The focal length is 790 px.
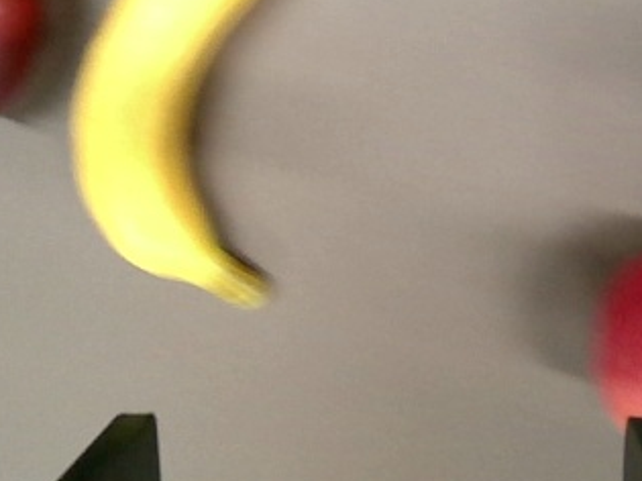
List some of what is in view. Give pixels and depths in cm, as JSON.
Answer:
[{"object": "banana", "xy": [178, 66], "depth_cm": 30.0}]

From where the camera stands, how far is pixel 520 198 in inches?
12.53

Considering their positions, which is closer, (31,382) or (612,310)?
(612,310)

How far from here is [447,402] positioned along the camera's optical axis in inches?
14.27

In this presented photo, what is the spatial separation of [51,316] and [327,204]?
0.488 feet

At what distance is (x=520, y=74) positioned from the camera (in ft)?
0.98

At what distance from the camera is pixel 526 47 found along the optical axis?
0.969 ft

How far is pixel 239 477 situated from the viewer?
0.41 metres

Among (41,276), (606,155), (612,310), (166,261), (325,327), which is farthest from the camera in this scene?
(41,276)

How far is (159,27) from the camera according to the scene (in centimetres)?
29.0

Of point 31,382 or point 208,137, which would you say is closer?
point 208,137

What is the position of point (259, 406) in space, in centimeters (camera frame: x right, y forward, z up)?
(-2.7, 38.9, -7.7)

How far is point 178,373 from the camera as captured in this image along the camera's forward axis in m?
0.39

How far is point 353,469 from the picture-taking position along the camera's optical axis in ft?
1.27

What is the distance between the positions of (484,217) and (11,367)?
244 millimetres

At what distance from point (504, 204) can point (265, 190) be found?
10.2 cm

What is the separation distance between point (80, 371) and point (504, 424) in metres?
0.20

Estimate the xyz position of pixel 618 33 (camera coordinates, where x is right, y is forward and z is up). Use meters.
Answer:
(0.113, 0.284, 0.079)
